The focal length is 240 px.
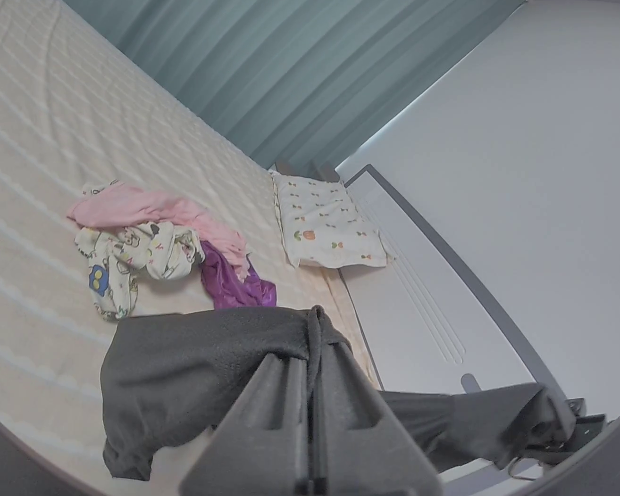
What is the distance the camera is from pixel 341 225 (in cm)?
100.0

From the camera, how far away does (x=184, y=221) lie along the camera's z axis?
17.64 inches

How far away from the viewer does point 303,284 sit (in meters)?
0.829

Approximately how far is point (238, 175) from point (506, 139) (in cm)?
117.7

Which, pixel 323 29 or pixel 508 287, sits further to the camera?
pixel 323 29

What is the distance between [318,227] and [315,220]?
0.054 metres

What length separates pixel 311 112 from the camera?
1430 millimetres

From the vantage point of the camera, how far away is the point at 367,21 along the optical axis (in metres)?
1.078

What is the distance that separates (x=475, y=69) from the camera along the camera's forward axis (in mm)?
1119

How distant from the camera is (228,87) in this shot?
1.232 m

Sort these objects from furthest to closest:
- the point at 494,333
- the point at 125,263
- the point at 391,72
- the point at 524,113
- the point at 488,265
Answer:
the point at 391,72 > the point at 524,113 > the point at 488,265 > the point at 494,333 > the point at 125,263

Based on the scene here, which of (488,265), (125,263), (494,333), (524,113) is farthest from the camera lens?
(524,113)

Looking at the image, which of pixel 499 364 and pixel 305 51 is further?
pixel 305 51

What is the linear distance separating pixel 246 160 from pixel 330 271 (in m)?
0.698

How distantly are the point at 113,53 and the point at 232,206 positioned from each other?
3.040 feet

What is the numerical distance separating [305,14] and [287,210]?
3.810ft

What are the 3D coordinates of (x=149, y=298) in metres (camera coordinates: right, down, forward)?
(-0.277, 0.096, 0.382)

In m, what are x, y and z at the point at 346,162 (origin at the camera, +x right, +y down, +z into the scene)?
(0.261, -0.597, 1.650)

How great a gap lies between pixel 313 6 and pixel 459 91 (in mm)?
1020

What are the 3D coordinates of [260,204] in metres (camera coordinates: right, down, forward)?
(-0.204, -0.176, 0.981)

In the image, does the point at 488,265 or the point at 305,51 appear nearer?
the point at 488,265

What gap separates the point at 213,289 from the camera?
46.7 cm

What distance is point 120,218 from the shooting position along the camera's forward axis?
33.1 cm
